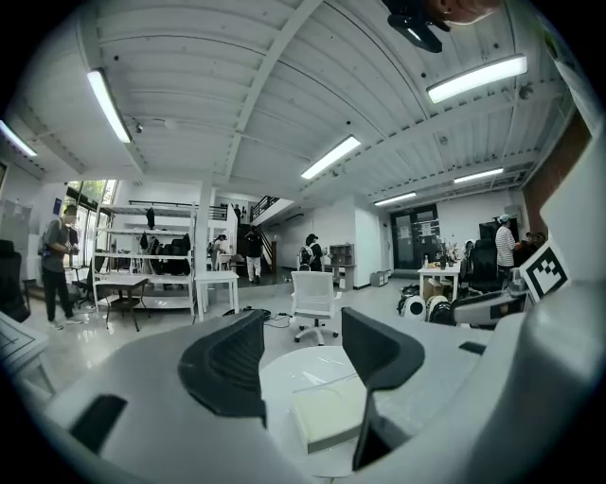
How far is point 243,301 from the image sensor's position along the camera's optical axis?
2.934 meters

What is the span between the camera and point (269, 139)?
2.020 meters

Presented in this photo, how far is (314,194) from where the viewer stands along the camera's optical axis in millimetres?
4236

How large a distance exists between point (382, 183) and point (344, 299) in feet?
10.646

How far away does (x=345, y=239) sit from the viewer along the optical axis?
4326mm

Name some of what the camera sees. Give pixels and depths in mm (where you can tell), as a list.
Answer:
- tabletop (294,370): 425 mm
- box (327,416)

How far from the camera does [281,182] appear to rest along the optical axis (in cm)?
352.9

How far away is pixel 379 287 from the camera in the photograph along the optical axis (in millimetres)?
3859

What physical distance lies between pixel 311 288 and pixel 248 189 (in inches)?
112.54

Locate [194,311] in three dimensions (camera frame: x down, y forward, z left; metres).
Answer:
(1.336, 2.139, 2.071)

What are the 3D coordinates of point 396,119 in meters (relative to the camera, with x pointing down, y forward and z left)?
(-1.772, 1.500, -1.330)

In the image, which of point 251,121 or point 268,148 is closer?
point 251,121

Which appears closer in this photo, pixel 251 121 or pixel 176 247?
pixel 251 121

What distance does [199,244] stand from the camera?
2.590m

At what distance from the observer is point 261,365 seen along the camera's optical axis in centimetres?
112.0

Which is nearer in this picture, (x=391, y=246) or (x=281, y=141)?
(x=281, y=141)

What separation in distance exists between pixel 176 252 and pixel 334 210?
14.851 feet

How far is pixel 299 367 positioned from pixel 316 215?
16.905 feet
